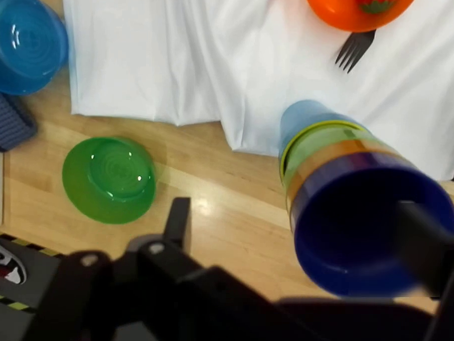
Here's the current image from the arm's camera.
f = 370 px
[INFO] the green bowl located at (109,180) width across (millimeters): 116
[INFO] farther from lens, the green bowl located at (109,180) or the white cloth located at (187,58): green bowl
